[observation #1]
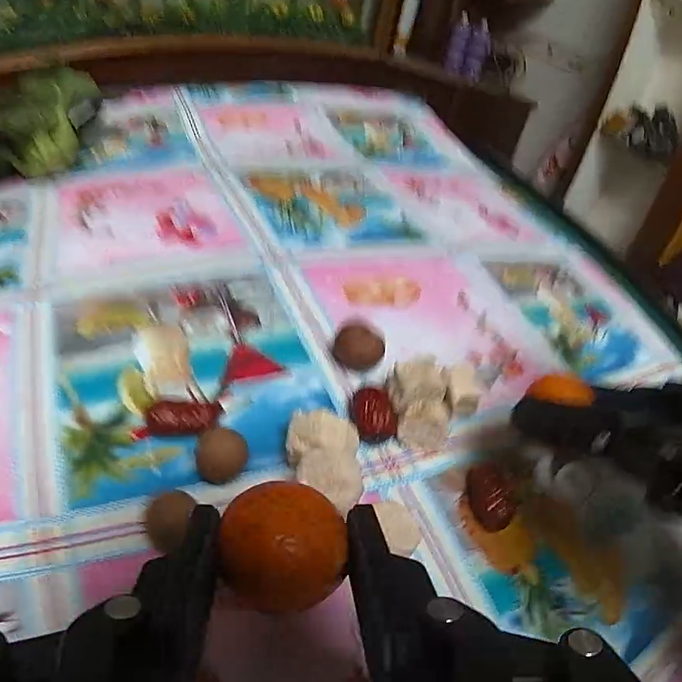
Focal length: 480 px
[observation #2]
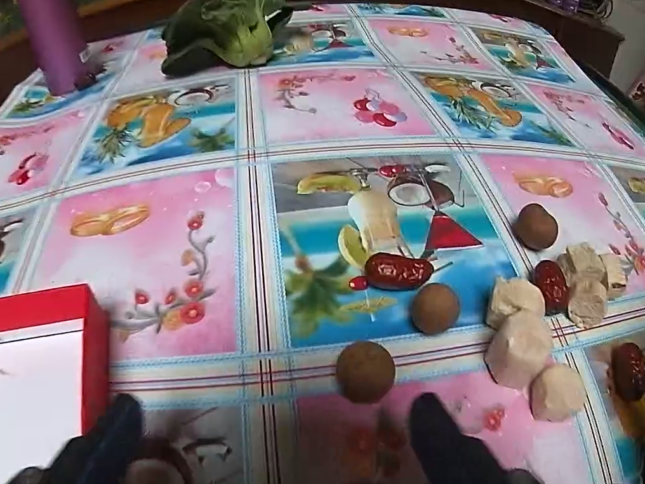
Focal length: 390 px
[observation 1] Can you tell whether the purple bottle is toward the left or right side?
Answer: right
